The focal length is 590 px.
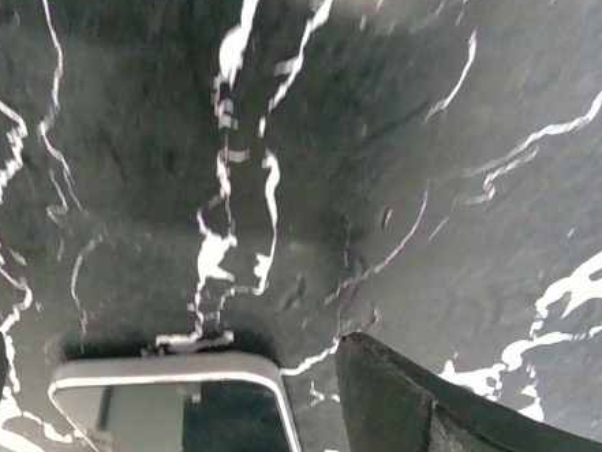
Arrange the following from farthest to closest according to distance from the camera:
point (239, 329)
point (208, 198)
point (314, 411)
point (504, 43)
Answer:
1. point (314, 411)
2. point (239, 329)
3. point (208, 198)
4. point (504, 43)

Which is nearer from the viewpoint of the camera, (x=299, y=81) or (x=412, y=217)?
(x=299, y=81)

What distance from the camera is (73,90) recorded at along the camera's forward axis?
10.7 cm

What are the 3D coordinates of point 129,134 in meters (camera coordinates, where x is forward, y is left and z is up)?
(0.115, 0.034, 0.018)

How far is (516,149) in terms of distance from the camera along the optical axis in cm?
12.4

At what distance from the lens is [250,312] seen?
0.516 ft

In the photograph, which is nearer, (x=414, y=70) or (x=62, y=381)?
(x=414, y=70)

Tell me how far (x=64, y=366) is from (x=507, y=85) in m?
0.14

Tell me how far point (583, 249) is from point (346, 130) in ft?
0.21

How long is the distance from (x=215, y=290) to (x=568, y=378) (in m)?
0.11

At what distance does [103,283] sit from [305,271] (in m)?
0.05

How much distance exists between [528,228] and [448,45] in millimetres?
51

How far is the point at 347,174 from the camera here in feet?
0.41

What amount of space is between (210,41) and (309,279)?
0.07 meters

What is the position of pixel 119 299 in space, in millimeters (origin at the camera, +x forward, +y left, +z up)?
(152, 48, -20)

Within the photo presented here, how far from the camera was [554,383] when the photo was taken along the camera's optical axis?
0.614 feet

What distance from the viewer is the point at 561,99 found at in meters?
0.12

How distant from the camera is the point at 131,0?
97 millimetres

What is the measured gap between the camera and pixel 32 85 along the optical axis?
106 millimetres

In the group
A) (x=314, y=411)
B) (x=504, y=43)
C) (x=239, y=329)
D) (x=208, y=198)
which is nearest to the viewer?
(x=504, y=43)

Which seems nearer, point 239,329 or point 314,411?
point 239,329

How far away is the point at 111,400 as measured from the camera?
0.569ft

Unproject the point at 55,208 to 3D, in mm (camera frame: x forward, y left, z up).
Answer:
(127, 55, 4)
